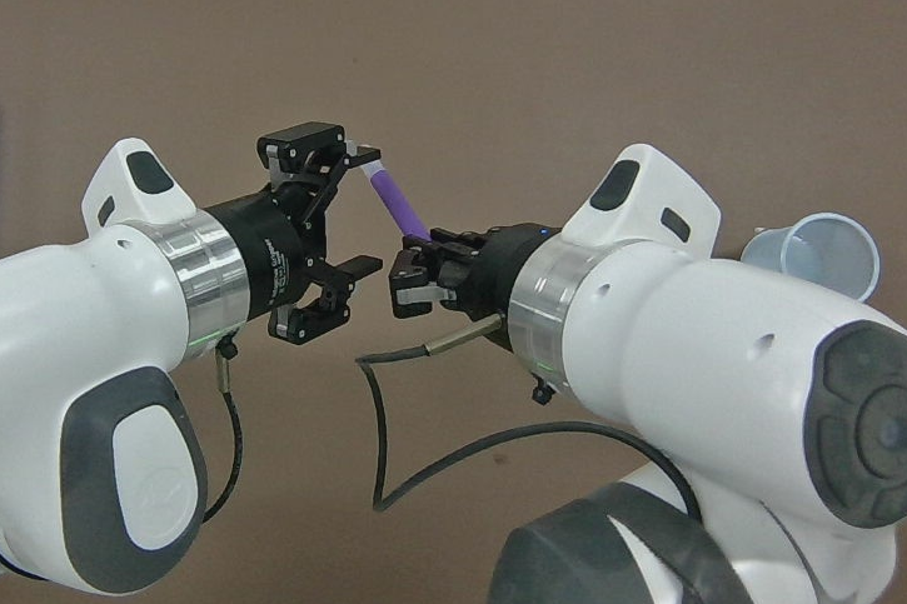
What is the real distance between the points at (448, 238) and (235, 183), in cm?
35.1
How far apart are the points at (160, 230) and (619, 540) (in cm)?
27.6
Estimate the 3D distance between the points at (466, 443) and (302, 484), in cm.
16.7
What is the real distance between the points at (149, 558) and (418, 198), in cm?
53.0
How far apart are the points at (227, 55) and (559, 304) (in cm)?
59.5
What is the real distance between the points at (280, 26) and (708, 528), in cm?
69.9
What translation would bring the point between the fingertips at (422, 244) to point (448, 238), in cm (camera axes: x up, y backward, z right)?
0.5, 2.6, 1.6
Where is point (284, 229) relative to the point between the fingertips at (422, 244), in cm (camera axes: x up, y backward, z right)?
1.2, 9.1, -9.3
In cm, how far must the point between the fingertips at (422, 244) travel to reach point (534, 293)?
20.4
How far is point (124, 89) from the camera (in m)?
0.90
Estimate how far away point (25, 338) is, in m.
0.39
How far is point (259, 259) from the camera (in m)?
0.51
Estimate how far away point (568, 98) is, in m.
0.90
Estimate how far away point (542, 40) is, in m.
0.92
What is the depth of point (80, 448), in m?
0.40
